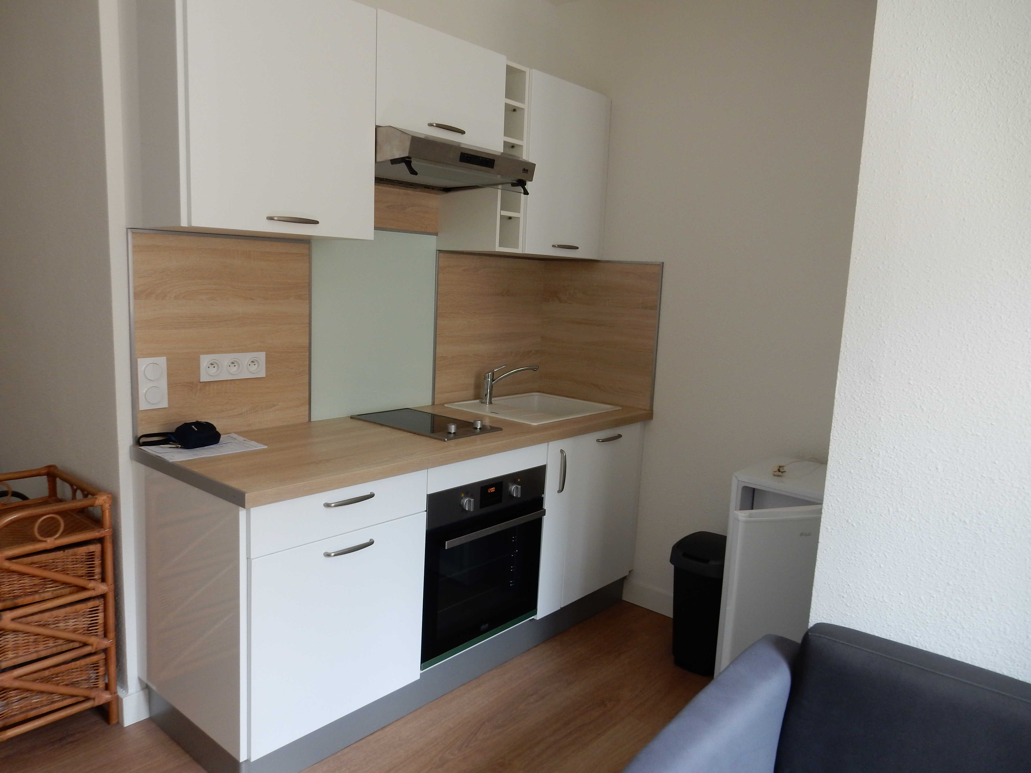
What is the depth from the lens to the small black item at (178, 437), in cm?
228.3
